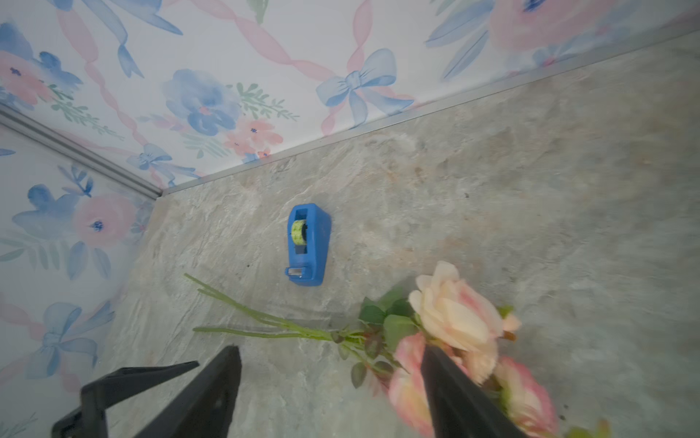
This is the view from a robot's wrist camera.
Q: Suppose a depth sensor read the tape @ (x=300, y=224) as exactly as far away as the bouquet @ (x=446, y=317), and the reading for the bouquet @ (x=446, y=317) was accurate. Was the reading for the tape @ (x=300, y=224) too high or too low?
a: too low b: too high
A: a
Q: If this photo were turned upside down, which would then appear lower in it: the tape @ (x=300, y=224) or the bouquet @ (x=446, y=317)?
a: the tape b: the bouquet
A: a
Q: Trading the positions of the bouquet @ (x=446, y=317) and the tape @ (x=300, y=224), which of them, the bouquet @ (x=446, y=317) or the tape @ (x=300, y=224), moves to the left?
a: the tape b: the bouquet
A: b
